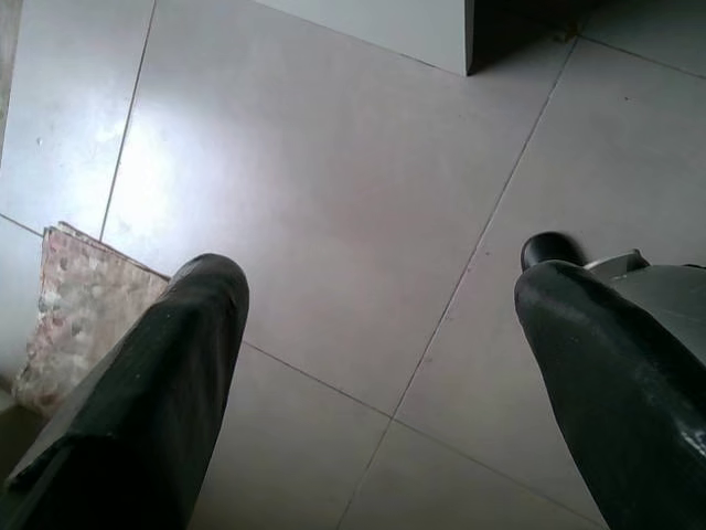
From the lens, pixel <457, 193> is about 610 mm away.
From the lens, pixel <10, 304> is about 836 mm away.
From the lens, pixel <463, 339> is about 641 mm away.
From the lens, pixel <110, 117> is about 718 mm away.
From the lens, pixel <309, 246> is about 671 mm away.
From the lens, pixel <186, 27> is about 660 mm away.
Pixel <71, 159> appears at a camera distance of 749 mm.
Pixel <110, 117> and pixel <463, 339> sit about 658 mm from each other.
